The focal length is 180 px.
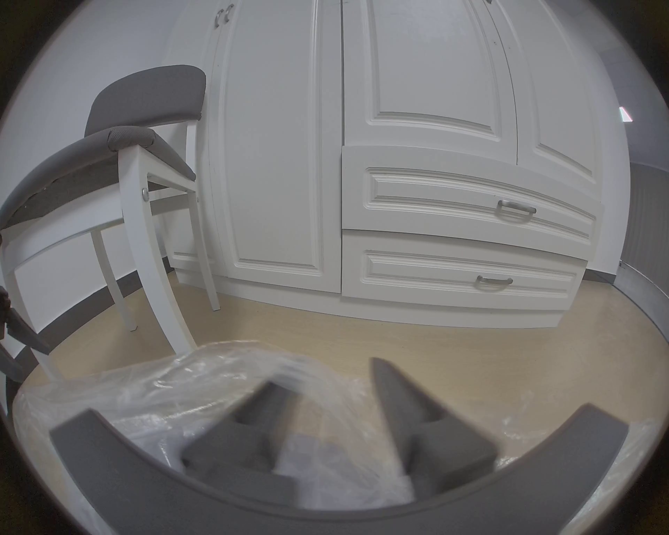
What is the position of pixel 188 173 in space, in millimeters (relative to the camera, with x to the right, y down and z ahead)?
(-315, -204, 294)

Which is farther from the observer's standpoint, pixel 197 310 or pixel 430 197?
pixel 197 310

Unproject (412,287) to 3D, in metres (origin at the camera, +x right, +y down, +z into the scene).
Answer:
(0.194, 0.047, 0.428)

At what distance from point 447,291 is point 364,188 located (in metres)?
0.318

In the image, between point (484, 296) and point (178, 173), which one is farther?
point (484, 296)

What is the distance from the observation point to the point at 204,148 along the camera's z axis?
406mm

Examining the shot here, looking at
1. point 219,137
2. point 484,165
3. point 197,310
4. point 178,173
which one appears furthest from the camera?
point 197,310

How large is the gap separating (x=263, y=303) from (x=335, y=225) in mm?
369

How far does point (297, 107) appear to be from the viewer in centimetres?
32.4

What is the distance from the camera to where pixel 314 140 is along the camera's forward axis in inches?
13.77

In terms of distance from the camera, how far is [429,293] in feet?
1.388

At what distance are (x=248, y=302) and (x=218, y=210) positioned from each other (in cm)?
32.0

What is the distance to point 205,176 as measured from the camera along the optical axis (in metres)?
0.441

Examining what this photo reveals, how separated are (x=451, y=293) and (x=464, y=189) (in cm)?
24.9

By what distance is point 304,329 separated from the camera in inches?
18.80

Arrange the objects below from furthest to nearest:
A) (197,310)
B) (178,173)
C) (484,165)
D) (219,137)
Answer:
(197,310)
(219,137)
(484,165)
(178,173)

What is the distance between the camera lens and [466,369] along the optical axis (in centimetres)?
32.5

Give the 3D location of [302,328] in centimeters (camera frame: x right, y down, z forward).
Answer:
(-8.7, 16.7, 48.3)

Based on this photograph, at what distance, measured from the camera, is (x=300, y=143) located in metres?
0.358

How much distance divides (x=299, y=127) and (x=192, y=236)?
52.7 cm

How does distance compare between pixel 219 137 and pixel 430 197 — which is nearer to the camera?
pixel 430 197

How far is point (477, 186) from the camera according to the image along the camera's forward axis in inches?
11.57

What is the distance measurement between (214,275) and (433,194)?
2.387ft
